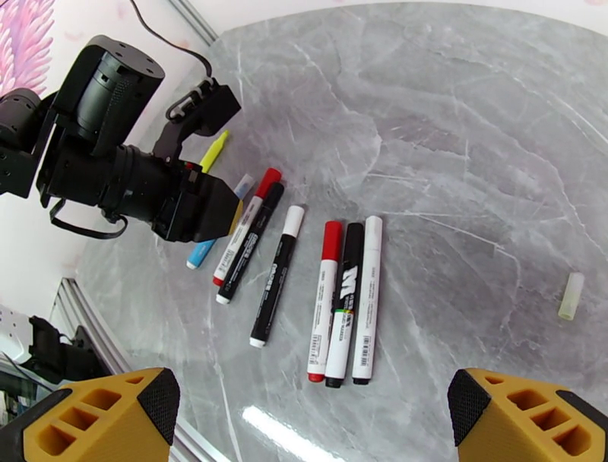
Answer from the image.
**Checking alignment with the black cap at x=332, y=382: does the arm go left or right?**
Right.

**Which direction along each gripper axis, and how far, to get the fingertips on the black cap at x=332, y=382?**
Right by 14 mm, down by 133 mm, forward by 100 mm.

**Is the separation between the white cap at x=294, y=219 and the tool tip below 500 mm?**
Yep.

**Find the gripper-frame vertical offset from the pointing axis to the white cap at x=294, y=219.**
Down by 52 mm.

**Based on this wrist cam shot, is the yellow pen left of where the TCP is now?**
Yep.

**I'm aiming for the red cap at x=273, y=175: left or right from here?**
Left.

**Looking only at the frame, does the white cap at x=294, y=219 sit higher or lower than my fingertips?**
Higher.

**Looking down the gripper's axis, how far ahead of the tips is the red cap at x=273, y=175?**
Around 294 mm.

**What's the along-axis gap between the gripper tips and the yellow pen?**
Around 389 mm.

